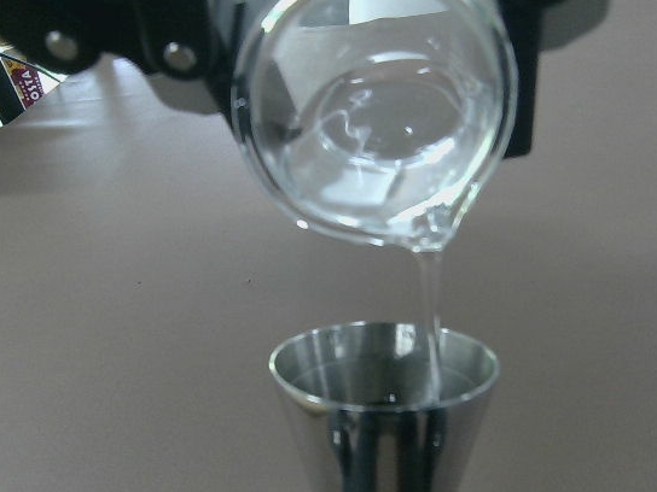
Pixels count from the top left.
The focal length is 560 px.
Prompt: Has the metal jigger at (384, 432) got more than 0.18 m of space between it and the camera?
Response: Nope.

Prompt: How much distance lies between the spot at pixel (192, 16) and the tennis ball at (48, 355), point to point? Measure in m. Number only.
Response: No tennis ball in view.

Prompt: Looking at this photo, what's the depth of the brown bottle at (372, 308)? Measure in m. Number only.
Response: Can't see any brown bottle.

